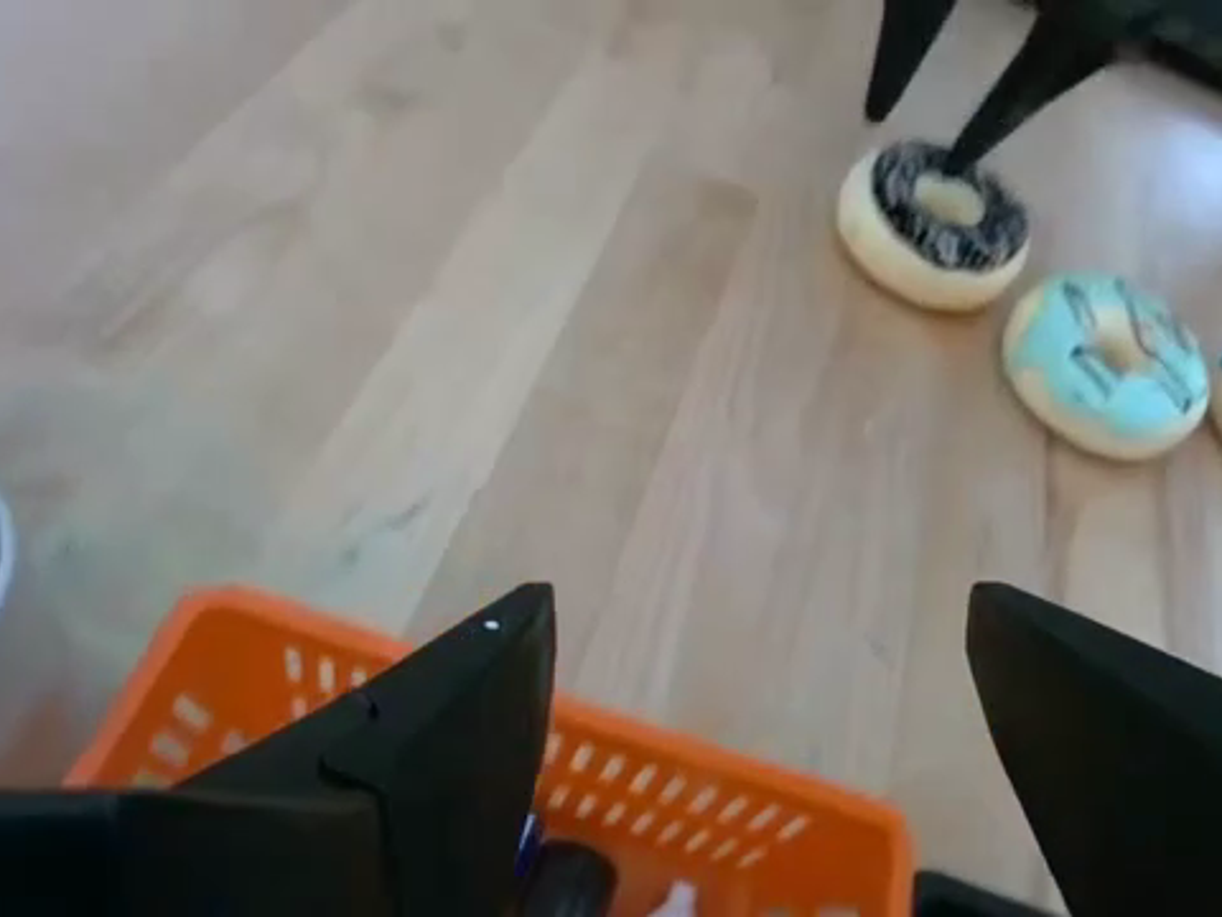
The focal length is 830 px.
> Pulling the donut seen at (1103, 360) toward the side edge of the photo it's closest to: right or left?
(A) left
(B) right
B
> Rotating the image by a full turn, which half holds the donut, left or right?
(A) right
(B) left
A
